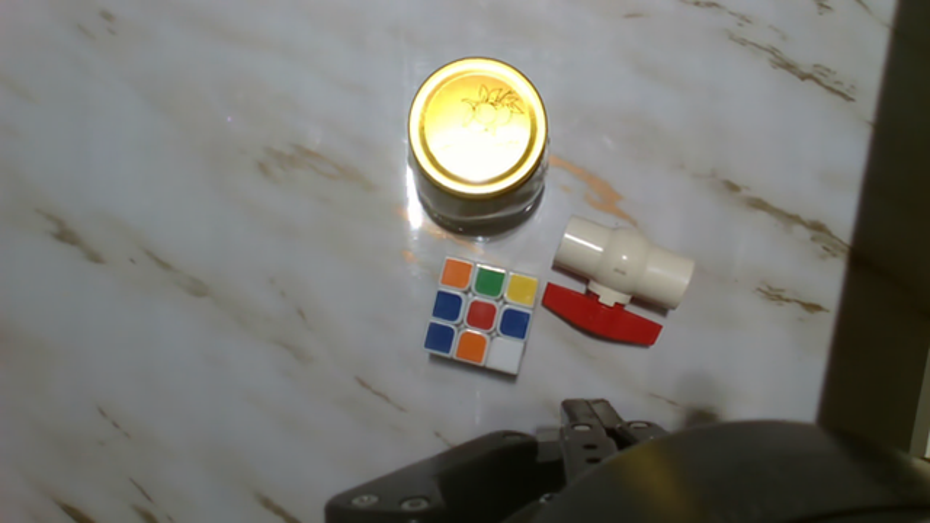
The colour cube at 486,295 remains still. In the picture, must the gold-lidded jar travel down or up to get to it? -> Down
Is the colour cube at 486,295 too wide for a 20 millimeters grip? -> Yes
